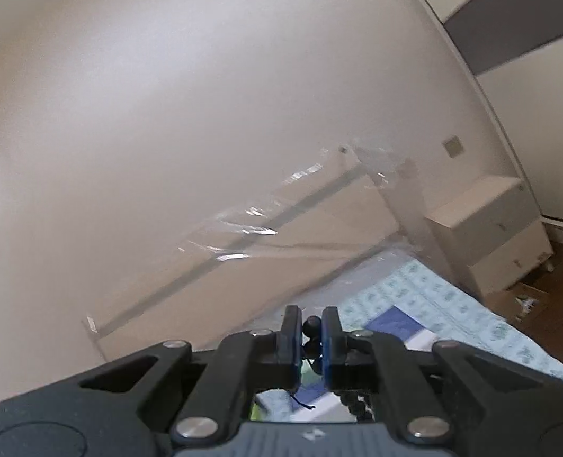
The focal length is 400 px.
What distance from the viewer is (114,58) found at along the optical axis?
1.666 m

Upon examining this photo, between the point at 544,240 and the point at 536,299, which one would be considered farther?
the point at 544,240

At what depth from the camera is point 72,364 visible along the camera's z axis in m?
1.544

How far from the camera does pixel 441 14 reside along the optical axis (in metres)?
1.499

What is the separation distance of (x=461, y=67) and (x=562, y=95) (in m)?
0.638

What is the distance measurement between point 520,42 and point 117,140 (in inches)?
69.06

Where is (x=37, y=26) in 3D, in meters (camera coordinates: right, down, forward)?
(-1.364, -1.082, 1.648)

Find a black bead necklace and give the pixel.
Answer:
[312,337]

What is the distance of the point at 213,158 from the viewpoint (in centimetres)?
171.1

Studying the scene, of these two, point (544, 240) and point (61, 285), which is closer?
point (544, 240)

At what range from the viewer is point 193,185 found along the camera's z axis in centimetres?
172.5

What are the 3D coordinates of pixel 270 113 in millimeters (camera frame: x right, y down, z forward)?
(-51, -501, 1686)

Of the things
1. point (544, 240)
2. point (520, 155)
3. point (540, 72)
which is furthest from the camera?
point (520, 155)

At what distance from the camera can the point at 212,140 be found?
5.585 feet

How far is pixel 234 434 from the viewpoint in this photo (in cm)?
6.1

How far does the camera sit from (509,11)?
1083 millimetres

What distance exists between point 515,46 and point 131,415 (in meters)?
1.596

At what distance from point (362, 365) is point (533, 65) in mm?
1514
